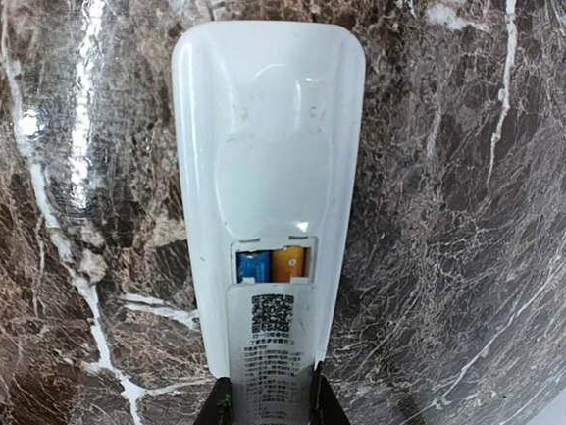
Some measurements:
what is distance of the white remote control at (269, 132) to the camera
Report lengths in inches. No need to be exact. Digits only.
3
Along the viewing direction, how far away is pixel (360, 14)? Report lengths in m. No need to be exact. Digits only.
0.09
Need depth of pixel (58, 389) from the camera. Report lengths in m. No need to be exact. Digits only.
0.14
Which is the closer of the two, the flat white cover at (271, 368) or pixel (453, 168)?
flat white cover at (271, 368)
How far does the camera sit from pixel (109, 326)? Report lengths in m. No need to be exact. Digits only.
0.12
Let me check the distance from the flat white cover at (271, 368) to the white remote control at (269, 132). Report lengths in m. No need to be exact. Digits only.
0.06
